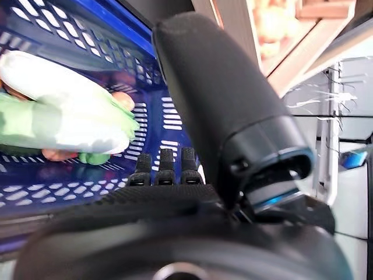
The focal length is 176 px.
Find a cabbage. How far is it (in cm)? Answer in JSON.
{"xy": [64, 114], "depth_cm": 35.8}
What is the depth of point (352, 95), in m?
1.48
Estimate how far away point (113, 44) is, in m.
0.30
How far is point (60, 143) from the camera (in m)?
0.34
